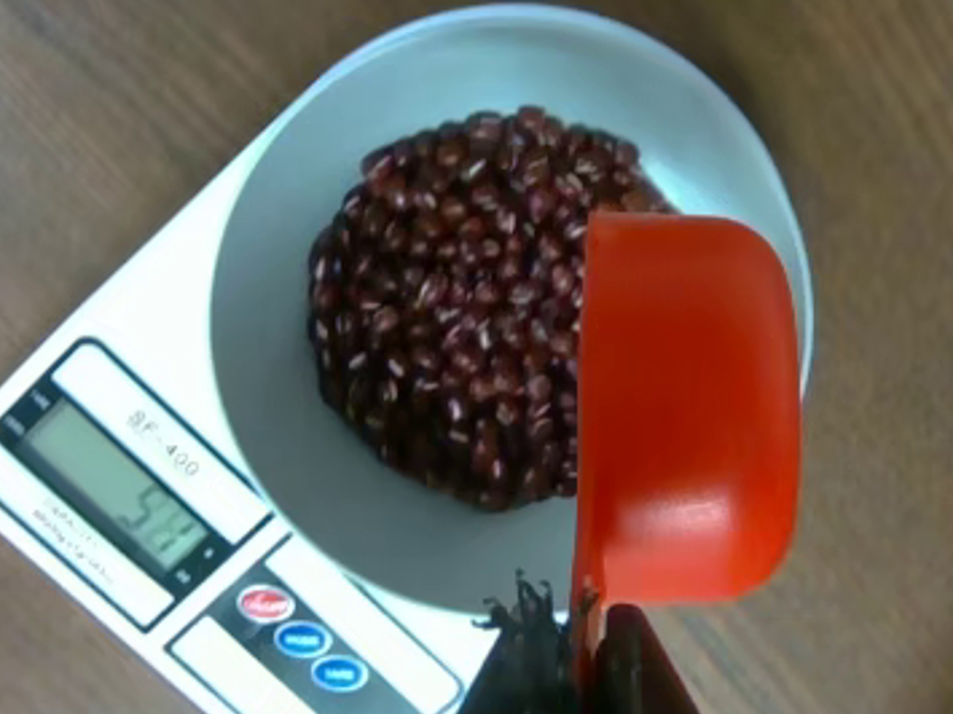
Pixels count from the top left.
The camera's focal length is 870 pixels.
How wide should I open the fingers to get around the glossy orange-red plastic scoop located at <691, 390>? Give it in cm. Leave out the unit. 2.7
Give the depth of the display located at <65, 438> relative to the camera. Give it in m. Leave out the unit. 0.229
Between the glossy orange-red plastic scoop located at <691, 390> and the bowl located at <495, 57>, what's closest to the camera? glossy orange-red plastic scoop
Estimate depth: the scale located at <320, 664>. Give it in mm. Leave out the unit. 244
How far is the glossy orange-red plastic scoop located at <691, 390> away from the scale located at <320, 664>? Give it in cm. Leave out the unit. 18.6
